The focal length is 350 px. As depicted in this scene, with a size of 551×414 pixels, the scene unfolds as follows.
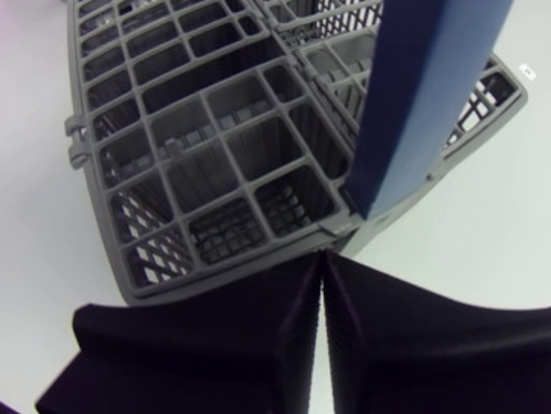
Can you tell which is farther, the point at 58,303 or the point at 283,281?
the point at 58,303

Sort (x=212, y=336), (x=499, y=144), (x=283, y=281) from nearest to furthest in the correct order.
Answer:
(x=212, y=336) < (x=283, y=281) < (x=499, y=144)

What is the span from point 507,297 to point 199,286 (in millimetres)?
203

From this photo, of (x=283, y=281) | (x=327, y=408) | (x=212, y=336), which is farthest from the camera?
(x=327, y=408)

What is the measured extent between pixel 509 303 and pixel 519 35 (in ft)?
0.90

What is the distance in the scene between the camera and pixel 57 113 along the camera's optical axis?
0.25 metres

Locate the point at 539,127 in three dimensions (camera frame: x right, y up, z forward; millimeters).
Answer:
(222, 63, 227)

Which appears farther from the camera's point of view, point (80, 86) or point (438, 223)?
point (438, 223)

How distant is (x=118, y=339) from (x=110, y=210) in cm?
5.6

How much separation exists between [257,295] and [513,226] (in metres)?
0.22

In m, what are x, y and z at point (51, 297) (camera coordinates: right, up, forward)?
(-0.158, -0.066, 0.200)

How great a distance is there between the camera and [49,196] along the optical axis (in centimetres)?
22.4

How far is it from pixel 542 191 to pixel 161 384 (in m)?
0.28

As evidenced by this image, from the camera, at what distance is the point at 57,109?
24.9 centimetres

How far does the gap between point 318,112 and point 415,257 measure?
0.14 meters

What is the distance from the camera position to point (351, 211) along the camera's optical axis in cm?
8.8

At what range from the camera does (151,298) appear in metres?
0.08

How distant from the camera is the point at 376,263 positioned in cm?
20.1

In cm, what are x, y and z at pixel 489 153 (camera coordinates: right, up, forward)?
(15.8, 3.7, 22.1)

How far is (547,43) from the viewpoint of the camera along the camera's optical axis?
0.852ft

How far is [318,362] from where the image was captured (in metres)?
0.18

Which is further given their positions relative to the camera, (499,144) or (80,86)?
(499,144)

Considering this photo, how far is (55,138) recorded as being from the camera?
240mm
